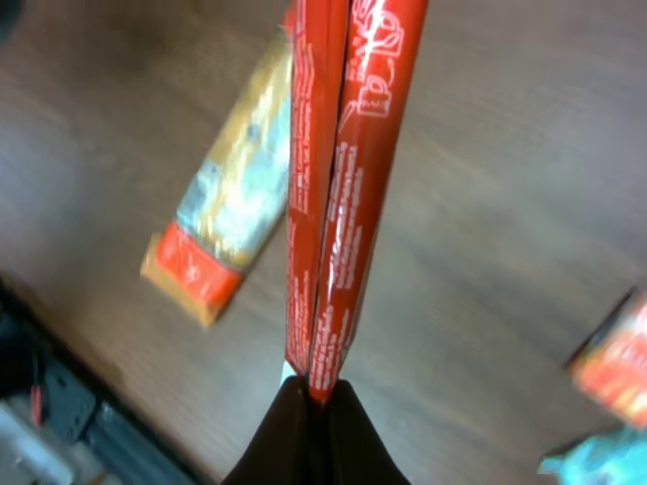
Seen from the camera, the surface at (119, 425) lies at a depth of 0.438 m.
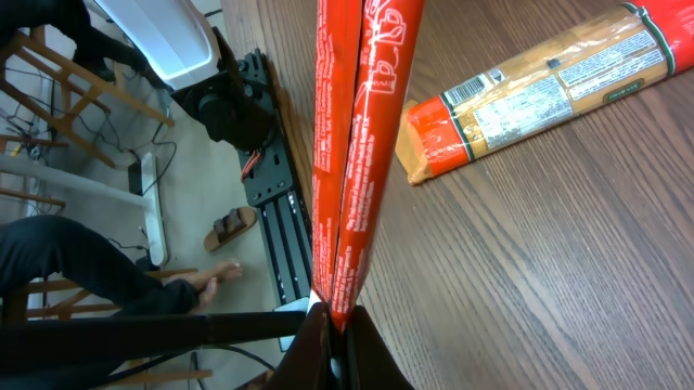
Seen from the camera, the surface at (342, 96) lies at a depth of 0.070 m.
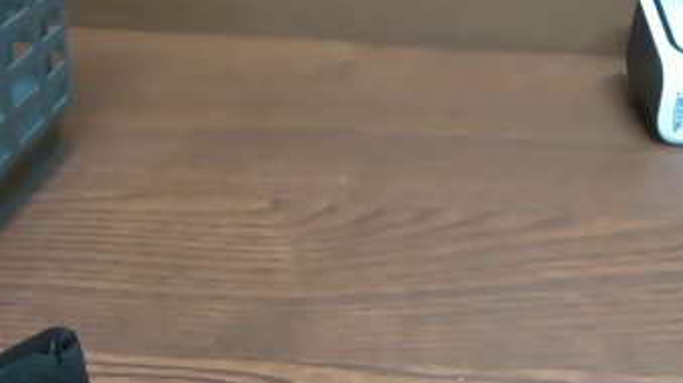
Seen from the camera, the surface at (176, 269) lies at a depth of 0.365 m.
